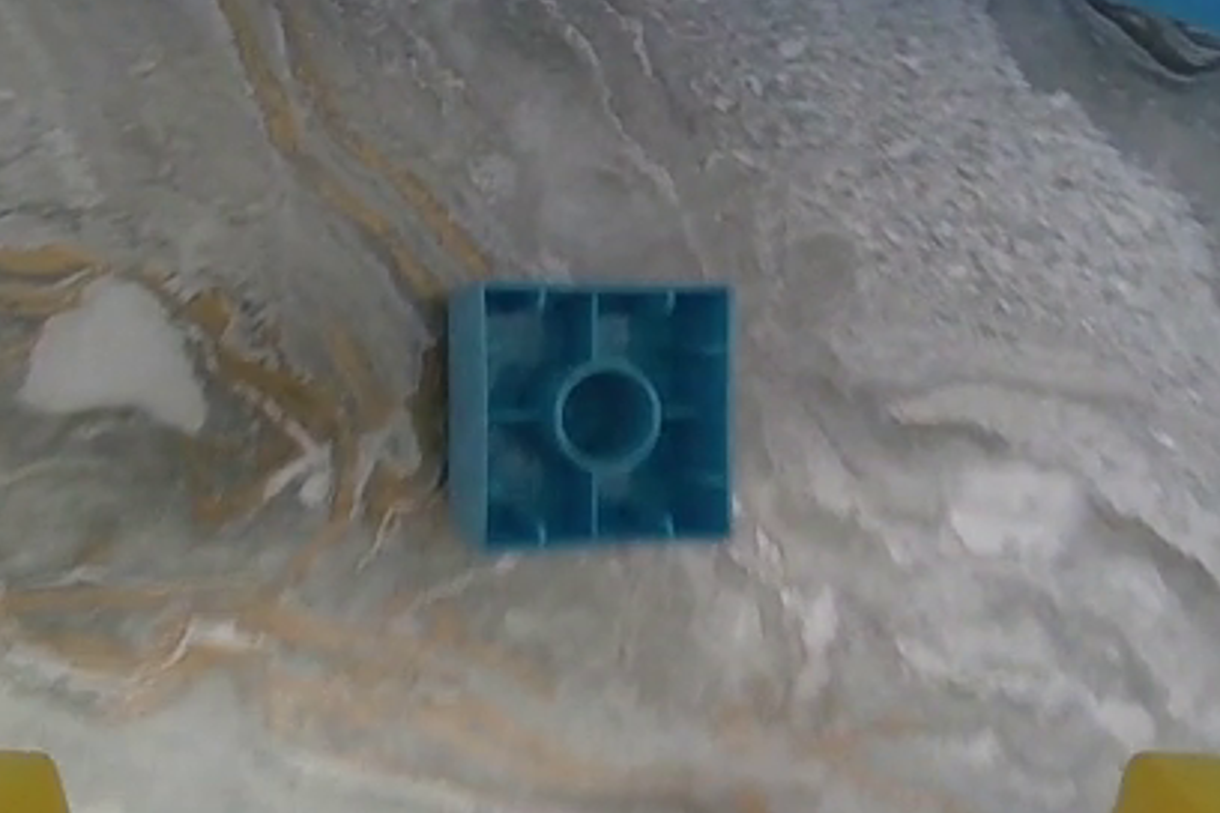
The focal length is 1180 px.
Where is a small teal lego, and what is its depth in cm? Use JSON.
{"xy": [587, 390], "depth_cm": 14.5}
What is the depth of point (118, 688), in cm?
14.6
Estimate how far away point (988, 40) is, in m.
0.180
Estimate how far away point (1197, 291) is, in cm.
19.2
